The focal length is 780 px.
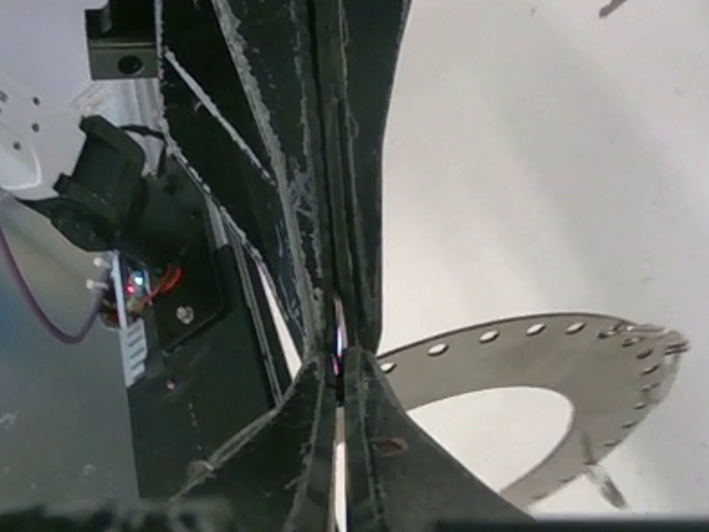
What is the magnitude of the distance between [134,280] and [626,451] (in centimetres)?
44.1

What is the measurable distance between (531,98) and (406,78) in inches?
4.48

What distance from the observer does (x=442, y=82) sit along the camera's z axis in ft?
1.888

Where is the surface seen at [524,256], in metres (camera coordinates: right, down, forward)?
(0.103, -0.005, 0.476)

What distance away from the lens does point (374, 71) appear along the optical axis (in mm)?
151

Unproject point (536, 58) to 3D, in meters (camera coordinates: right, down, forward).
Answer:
(0.124, -0.142, 0.533)

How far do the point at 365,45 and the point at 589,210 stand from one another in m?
0.343

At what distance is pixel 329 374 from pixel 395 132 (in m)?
0.470

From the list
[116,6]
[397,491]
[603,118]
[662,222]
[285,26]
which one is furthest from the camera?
[603,118]

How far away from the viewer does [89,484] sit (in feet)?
2.014

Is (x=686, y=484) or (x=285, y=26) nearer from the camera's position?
(x=285, y=26)

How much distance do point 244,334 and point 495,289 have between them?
0.661 feet

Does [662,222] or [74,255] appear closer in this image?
[662,222]

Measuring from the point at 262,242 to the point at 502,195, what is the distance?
1.155 ft

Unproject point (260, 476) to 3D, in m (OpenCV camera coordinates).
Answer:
(-0.010, 0.023, 0.086)

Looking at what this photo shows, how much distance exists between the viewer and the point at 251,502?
77mm

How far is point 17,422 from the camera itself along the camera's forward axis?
27.71 inches

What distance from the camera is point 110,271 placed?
2.300ft

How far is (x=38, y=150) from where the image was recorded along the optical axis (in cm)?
54.6

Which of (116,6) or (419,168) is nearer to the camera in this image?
(116,6)

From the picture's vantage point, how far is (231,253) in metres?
0.627

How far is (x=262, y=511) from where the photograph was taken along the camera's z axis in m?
0.075

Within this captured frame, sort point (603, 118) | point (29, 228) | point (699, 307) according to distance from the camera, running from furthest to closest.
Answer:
point (29, 228) > point (603, 118) > point (699, 307)
